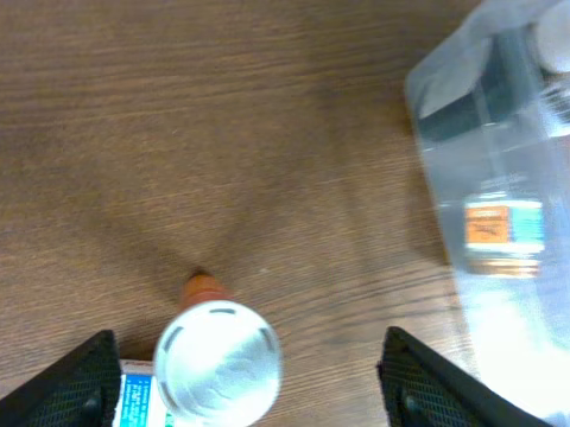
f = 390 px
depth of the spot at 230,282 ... 23.8 centimeters
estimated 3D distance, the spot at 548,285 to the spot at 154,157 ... 22.0 centimeters
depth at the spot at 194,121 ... 24.1 centimeters
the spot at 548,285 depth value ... 19.0 centimeters
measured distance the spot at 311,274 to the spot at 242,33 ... 16.5 centimeters
